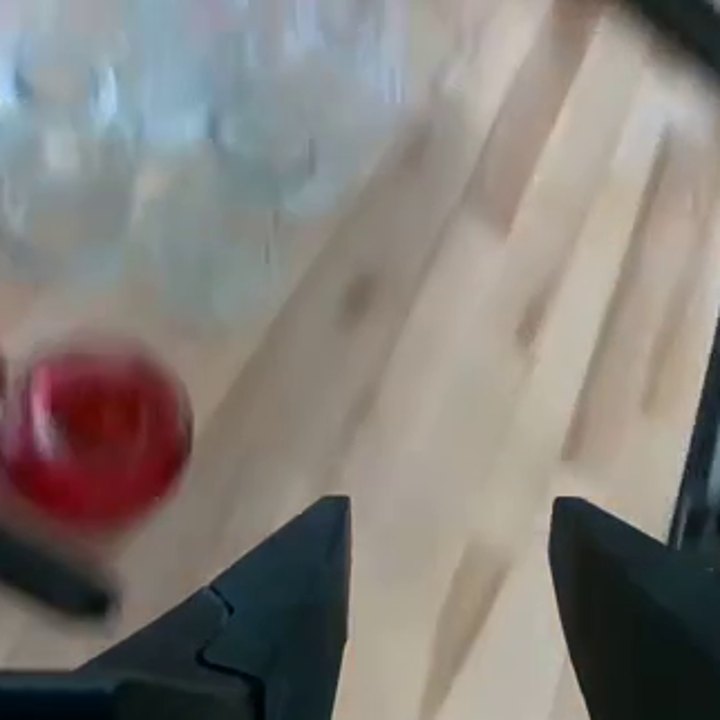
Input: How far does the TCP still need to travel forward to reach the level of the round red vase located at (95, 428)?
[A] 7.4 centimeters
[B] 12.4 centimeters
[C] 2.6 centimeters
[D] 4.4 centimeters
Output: [A] 7.4 centimeters
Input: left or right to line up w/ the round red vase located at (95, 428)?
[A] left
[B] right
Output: [A] left
